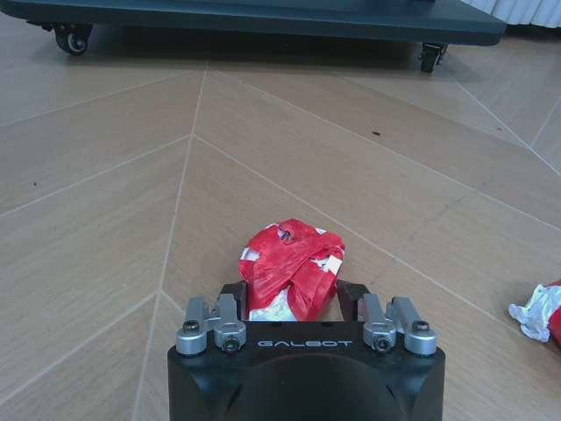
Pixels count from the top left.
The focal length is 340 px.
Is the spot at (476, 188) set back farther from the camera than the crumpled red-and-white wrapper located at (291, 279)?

yes

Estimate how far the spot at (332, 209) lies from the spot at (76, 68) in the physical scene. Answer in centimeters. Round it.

approx. 42 centimeters

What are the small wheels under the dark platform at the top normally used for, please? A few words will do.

Rolling the platform around

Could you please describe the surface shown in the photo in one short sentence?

It is a light brown floor with a wood-like look and pale diagonal seams.

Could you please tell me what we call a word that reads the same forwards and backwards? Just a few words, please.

A palindrome

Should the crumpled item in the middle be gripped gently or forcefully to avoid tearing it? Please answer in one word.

Gently

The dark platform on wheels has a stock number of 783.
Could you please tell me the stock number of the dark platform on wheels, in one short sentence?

The stock number of the dark platform on wheels is 783.

